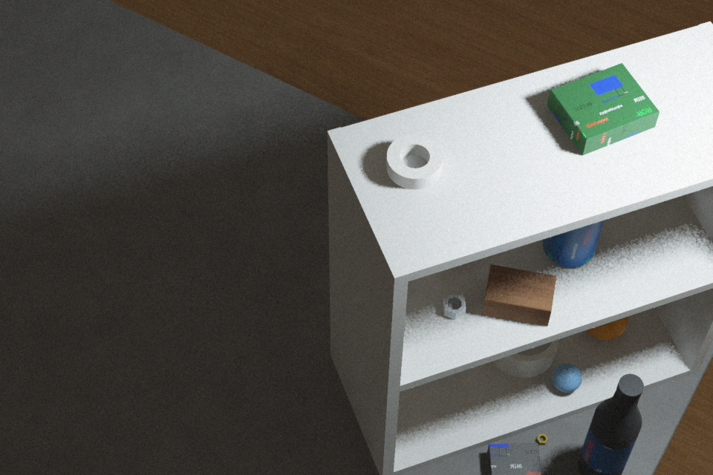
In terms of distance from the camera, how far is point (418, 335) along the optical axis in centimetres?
160.7

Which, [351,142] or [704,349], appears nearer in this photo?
[351,142]

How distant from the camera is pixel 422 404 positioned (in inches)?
72.02

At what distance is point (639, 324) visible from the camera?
1901 millimetres

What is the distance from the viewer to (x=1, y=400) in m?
1.844

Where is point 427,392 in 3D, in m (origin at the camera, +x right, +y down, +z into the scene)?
(0.097, 0.211, 1.839)

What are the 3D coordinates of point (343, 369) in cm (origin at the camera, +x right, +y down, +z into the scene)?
(-1.8, 17.9, 182.0)

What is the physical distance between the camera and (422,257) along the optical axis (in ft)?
4.515

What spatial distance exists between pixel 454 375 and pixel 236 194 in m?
0.446

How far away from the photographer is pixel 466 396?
1.836 meters

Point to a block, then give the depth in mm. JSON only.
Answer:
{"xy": [519, 295], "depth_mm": 1597}

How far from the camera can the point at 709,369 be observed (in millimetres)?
2662

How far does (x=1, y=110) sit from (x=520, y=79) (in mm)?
966

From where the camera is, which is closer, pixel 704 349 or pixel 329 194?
pixel 329 194

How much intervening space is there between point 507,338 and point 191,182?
654mm

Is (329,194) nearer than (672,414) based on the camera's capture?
Yes

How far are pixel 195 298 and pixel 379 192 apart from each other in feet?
1.938

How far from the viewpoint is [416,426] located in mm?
1811
